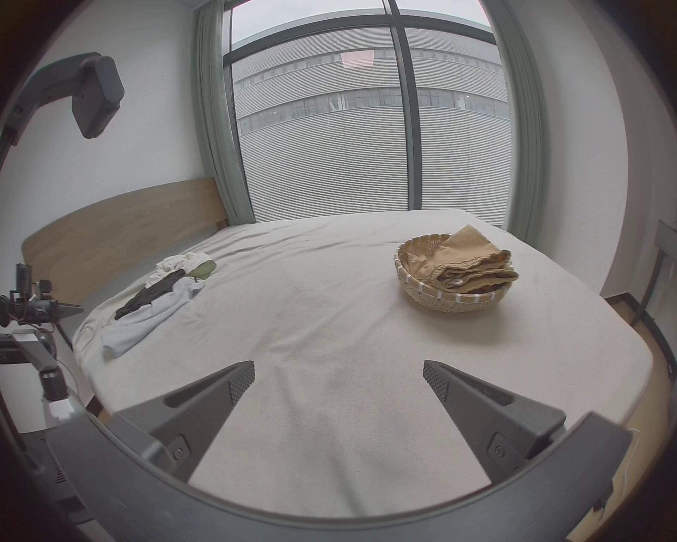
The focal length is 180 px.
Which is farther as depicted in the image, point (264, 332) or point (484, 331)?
point (264, 332)

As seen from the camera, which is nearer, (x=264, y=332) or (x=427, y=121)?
(x=264, y=332)

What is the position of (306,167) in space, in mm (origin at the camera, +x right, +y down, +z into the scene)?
(-242, -822, 1307)

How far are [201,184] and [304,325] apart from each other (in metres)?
1.495

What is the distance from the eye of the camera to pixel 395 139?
45.01 inches

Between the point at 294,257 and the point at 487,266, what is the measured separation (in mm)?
573

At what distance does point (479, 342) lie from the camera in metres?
0.247

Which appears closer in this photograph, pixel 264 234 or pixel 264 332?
pixel 264 332

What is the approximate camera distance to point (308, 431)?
0.589ft

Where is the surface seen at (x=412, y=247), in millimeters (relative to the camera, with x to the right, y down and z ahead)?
(200, -66, 462)

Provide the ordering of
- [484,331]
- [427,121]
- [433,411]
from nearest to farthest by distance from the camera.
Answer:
[433,411] < [484,331] < [427,121]

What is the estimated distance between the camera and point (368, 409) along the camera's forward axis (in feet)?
0.644

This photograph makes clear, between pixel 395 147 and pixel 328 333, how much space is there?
1.421 m

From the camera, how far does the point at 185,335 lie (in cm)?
34.9

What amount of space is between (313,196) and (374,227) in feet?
2.515

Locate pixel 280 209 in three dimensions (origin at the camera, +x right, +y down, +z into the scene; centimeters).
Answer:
(-48.5, -53.7, 148.1)

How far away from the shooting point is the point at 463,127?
0.923m

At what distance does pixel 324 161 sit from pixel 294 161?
9.54 inches

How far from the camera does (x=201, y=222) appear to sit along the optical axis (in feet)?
3.767

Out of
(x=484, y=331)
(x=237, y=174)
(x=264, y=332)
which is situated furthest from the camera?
(x=237, y=174)

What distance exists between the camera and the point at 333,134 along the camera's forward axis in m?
1.174

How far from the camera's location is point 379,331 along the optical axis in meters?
0.310

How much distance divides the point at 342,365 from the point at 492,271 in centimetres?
29.7
